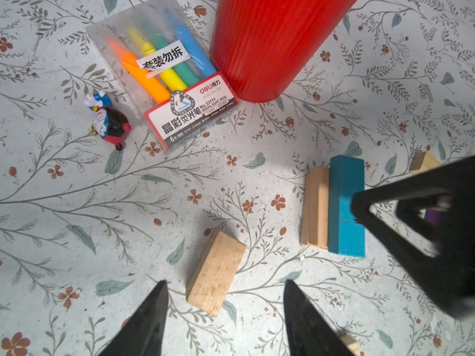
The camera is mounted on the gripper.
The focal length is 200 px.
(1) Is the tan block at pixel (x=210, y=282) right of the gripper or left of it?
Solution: left
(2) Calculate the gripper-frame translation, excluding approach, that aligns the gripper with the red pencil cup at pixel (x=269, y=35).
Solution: right by 0.036 meters / up by 0.111 meters
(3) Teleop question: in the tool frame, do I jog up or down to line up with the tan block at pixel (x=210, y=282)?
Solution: down
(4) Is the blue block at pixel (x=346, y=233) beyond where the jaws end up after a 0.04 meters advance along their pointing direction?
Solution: yep
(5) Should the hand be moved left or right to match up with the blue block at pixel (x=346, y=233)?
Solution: right
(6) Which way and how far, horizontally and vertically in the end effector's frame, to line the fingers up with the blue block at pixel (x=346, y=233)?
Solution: right by 0.115 meters / down by 0.038 meters
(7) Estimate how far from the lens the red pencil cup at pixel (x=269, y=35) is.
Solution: 0.153 meters
